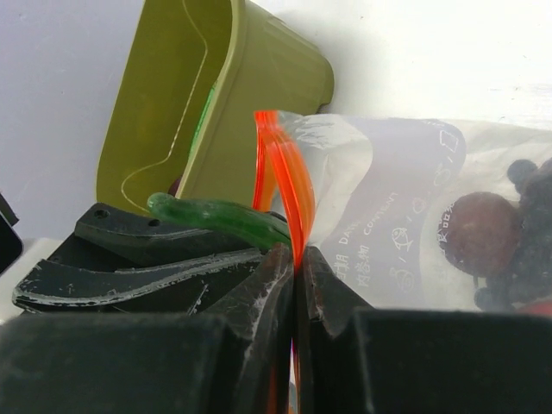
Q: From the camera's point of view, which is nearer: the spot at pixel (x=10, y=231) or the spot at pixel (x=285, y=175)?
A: The spot at pixel (x=285, y=175).
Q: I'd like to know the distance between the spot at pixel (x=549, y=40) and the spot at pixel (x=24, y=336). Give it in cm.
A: 38.9 centimeters.
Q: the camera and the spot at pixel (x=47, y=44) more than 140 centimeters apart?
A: No.
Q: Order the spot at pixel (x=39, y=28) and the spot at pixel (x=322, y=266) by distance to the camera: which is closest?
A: The spot at pixel (x=322, y=266).
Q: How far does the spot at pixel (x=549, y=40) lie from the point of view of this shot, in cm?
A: 29.1 centimeters.
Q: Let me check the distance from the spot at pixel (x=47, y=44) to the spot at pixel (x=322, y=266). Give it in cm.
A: 66.7 centimeters.
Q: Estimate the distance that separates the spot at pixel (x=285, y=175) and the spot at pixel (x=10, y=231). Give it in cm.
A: 16.7 centimeters.
